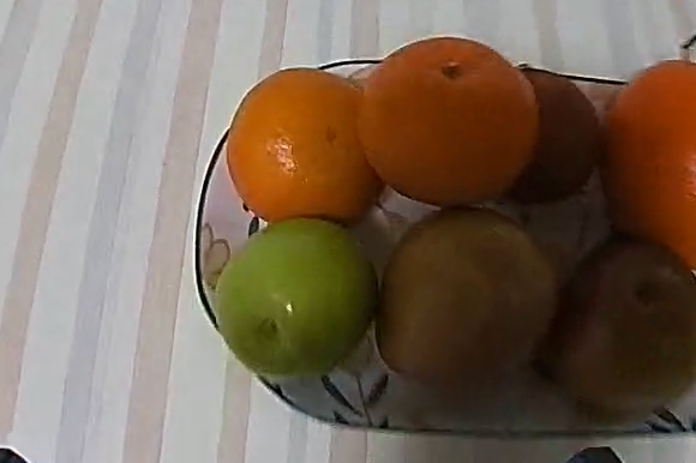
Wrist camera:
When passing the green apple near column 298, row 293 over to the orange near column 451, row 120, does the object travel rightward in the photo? Yes
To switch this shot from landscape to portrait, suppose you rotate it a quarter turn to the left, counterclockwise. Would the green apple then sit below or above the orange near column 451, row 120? Below
